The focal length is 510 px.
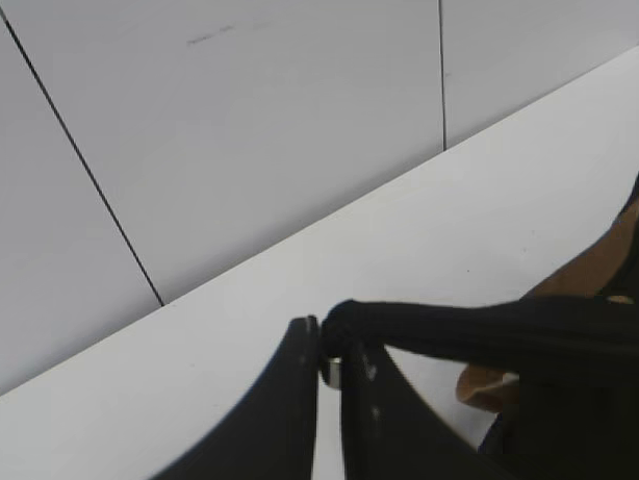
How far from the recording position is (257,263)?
545mm

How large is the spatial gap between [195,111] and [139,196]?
0.305 feet

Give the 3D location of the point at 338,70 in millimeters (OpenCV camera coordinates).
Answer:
(20, -174, 517)

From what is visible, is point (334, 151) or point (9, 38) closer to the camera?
point (9, 38)

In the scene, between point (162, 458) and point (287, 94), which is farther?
point (287, 94)

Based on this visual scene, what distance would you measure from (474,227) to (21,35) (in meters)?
0.433

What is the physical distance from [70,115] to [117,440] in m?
0.260

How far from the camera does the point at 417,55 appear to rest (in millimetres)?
557

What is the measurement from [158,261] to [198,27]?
22.8 centimetres

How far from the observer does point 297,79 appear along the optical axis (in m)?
0.500

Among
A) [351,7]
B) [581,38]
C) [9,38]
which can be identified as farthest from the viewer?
[581,38]

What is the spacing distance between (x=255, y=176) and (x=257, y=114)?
66 millimetres

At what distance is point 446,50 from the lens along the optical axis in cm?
57.6

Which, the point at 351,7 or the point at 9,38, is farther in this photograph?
the point at 351,7

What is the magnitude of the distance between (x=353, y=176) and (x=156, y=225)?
231mm

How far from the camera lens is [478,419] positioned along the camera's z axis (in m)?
0.377

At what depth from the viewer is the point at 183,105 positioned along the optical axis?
17.95 inches

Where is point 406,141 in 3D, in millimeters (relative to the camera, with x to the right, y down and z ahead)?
(106, -120, 616)

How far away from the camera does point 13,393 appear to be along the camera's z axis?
0.462 metres

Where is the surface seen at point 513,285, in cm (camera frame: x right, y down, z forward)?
(17.8, 4.2, 47.0)

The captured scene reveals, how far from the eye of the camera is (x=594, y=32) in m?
0.700

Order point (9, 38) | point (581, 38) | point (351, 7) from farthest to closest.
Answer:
point (581, 38)
point (351, 7)
point (9, 38)

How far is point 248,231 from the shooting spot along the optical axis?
56.0 cm
